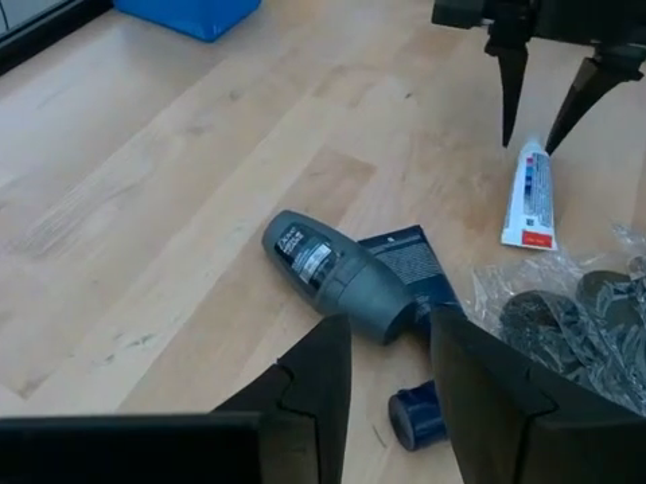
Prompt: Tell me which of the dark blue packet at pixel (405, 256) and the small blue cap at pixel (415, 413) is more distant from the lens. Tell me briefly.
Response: Farther: the dark blue packet

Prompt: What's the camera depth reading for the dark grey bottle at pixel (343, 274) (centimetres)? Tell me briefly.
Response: The dark grey bottle at pixel (343, 274) sits about 23.5 cm away.

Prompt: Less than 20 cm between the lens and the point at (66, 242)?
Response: No.

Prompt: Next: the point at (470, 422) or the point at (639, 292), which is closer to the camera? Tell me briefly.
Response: The point at (470, 422), I think.

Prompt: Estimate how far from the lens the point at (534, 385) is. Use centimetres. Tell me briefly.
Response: 6.4 cm from the camera.

